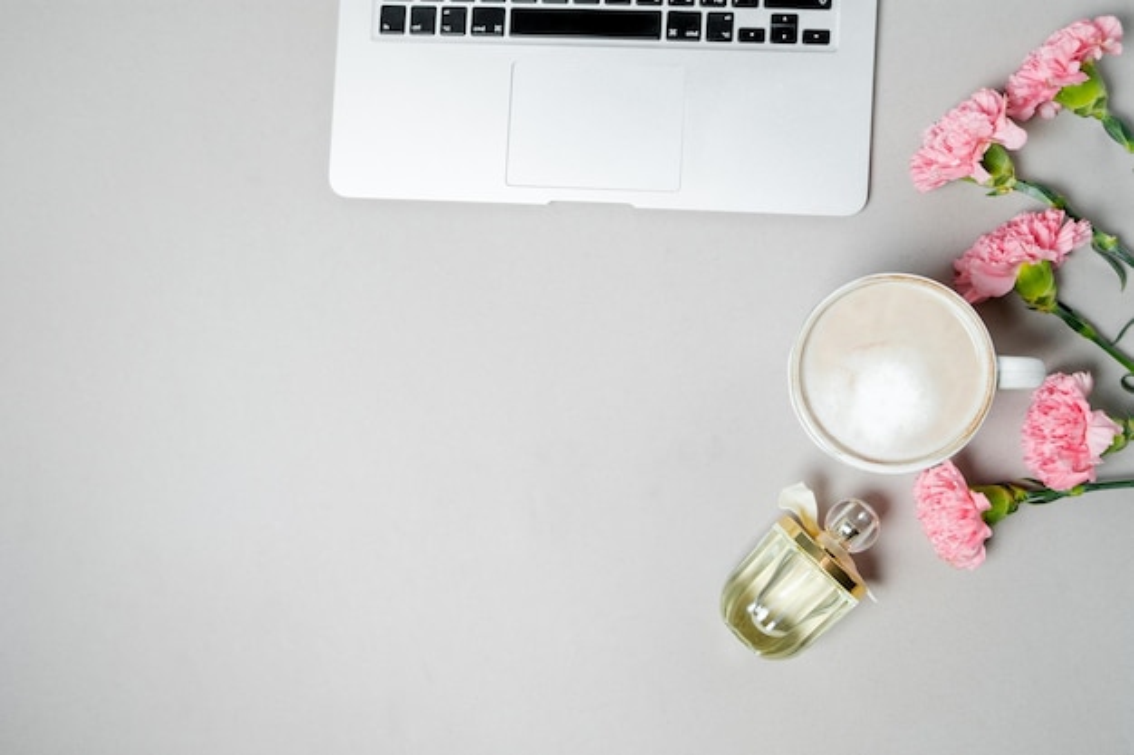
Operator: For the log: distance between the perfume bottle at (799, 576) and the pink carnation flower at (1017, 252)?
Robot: About 21.6 cm apart.
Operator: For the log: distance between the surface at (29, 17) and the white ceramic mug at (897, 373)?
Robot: About 56.0 cm apart.
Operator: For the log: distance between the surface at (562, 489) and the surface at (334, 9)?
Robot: About 31.9 cm apart.
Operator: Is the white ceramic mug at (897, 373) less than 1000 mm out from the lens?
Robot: Yep
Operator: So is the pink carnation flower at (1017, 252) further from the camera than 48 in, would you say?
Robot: Nope
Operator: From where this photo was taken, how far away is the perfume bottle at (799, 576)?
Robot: About 75.4 cm.
